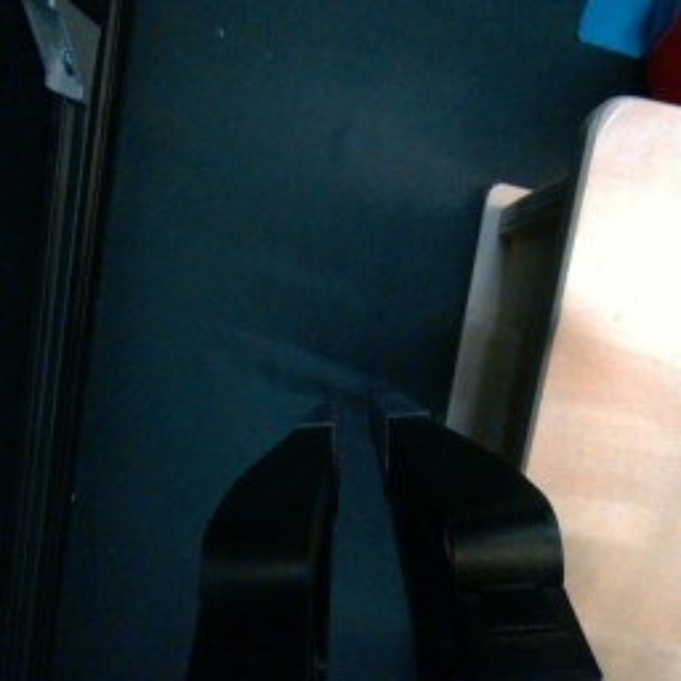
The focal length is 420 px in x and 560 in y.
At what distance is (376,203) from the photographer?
0.286m

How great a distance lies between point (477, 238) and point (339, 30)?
14.0cm

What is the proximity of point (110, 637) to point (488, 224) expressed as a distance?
14.76 inches

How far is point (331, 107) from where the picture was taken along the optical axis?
0.282 meters

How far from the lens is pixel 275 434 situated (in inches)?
11.98

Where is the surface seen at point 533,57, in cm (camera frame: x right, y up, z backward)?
(12.7, 14.0, -27.0)

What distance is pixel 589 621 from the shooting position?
0.152 m

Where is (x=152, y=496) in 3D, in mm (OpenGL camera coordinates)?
(-143, -88, -316)

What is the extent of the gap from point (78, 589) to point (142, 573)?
5.5cm

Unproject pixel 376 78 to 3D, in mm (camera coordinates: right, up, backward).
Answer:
(24, 132, -278)

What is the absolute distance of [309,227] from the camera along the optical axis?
0.291 metres

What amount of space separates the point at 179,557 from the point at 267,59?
282mm

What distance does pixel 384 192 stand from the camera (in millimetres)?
285

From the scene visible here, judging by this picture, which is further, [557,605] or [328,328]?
[328,328]

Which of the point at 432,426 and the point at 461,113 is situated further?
the point at 461,113

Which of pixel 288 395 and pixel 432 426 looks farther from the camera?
pixel 288 395

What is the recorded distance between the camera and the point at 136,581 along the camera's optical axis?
0.325m

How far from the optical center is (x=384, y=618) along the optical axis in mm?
310

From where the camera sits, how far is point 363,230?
288 millimetres

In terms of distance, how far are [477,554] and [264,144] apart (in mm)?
264

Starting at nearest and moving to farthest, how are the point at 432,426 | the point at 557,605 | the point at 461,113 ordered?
1. the point at 557,605
2. the point at 432,426
3. the point at 461,113

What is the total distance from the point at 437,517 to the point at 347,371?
0.717 ft

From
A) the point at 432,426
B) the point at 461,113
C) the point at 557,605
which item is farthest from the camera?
the point at 461,113
